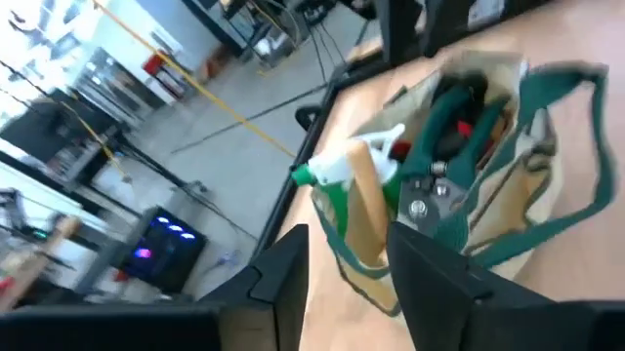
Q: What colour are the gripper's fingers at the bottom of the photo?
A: Black
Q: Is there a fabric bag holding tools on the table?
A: Yes, there is.
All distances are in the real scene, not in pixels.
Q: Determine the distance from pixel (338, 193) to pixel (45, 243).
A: The distance is about 8.5 ft.
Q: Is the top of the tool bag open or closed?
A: Open
